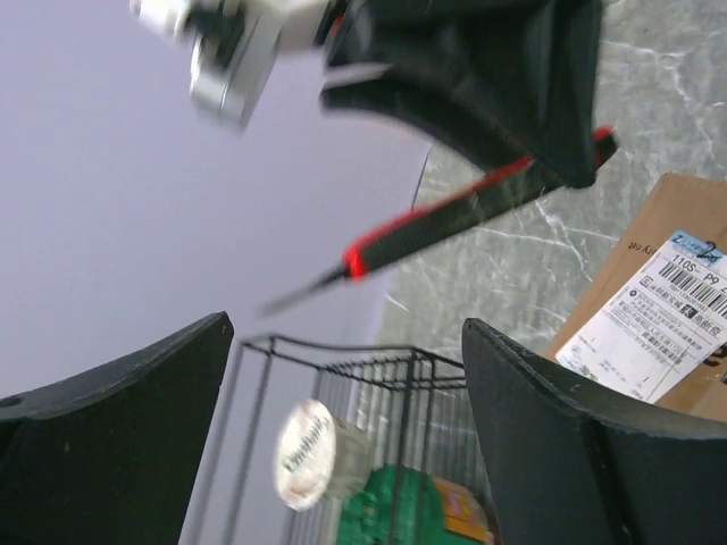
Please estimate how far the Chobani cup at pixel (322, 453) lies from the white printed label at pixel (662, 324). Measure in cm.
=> approximately 29.0 centimetres
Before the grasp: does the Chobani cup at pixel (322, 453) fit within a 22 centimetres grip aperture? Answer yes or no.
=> yes
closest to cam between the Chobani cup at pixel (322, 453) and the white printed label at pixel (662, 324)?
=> the white printed label
